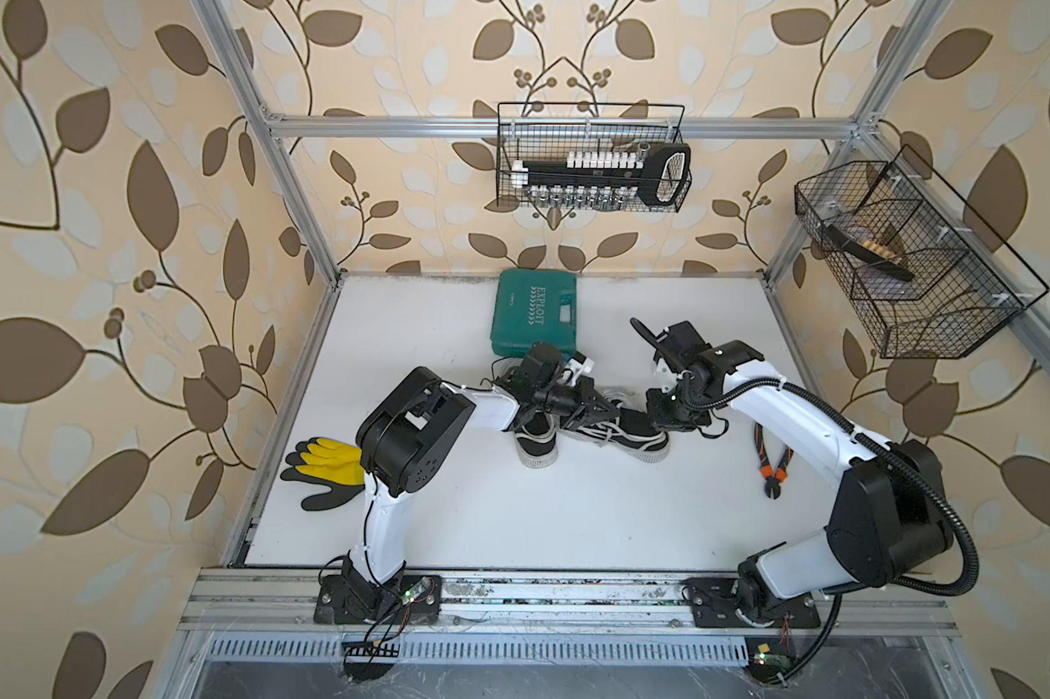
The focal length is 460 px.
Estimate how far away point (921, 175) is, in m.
0.805
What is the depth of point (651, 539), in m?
0.828
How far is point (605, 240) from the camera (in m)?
1.182
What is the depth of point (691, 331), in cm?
71.0
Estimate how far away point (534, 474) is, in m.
0.887
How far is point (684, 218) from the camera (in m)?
1.131
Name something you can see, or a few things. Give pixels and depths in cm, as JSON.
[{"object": "black brush in basket", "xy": [862, 242], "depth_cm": 76.5}, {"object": "green plastic tool case", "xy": [534, 307], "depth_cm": 109.2}]
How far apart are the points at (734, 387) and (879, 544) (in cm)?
20.9
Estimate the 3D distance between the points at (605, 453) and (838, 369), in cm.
57.4
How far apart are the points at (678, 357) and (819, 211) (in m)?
0.464
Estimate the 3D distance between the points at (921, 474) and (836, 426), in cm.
7.7
